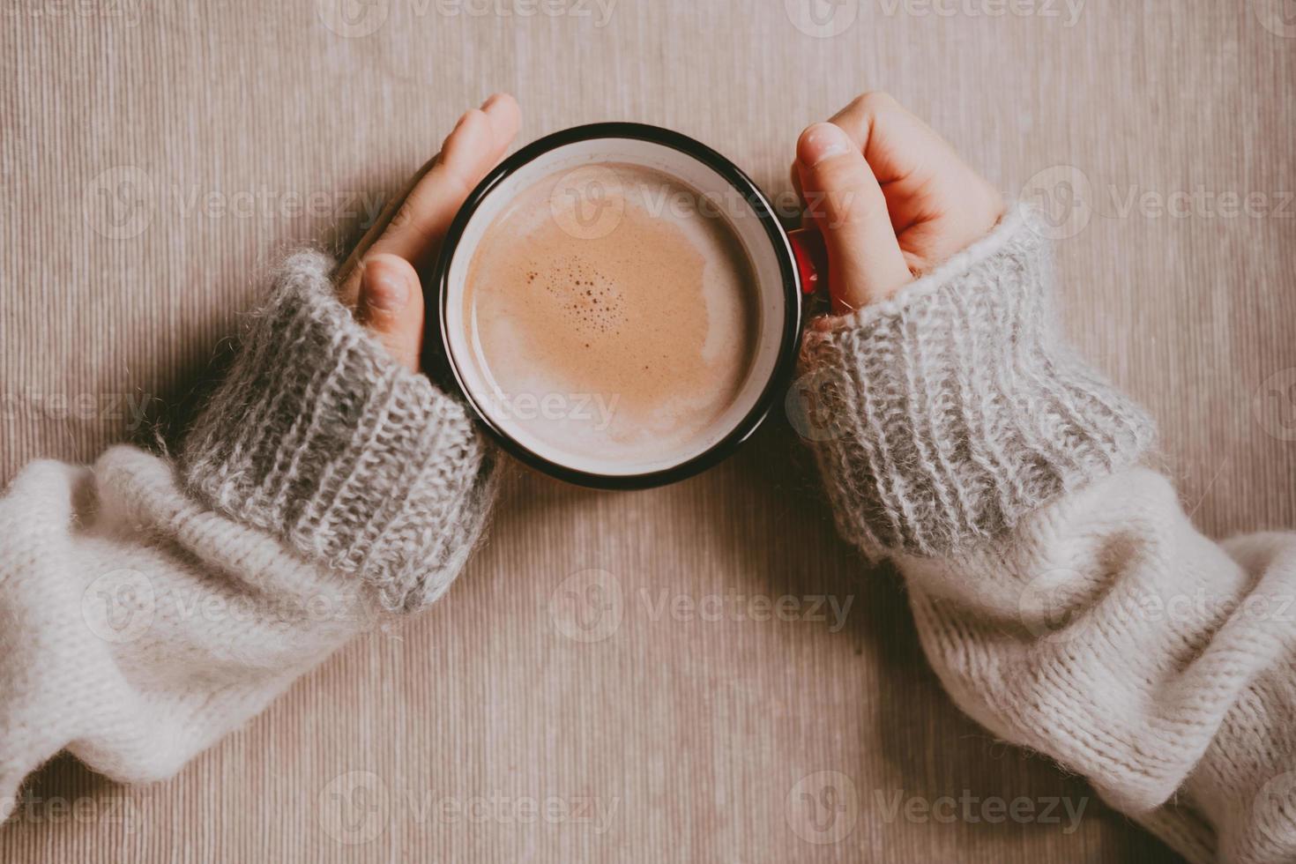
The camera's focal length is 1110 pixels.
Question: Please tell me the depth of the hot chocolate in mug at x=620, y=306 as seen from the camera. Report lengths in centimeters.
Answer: Close to 27.2 centimeters.

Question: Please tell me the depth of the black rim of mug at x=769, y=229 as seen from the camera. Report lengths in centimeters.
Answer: Close to 26.1 centimeters.

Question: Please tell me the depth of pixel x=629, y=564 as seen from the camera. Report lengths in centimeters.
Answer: Close to 31.6 centimeters.

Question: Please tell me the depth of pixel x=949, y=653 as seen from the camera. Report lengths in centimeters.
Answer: Close to 30.4 centimeters.

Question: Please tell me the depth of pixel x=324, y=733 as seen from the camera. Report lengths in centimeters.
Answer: Close to 31.1 centimeters.

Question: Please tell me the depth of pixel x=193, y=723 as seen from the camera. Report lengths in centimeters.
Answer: Close to 29.4 centimeters.

